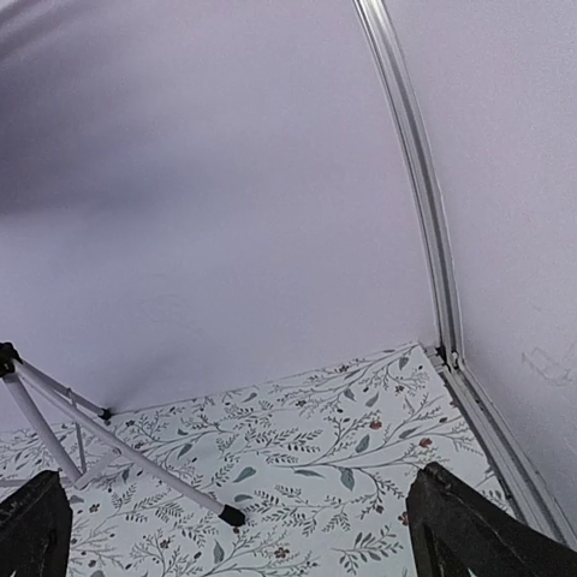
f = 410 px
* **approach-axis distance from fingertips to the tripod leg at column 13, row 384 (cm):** 27
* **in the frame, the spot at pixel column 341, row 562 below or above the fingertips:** below
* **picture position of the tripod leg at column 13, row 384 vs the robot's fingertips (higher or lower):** higher
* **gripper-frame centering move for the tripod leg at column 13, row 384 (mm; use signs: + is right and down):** (-253, 192)
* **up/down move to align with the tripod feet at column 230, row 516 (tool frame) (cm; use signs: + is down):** 30
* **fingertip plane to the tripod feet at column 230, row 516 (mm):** 188
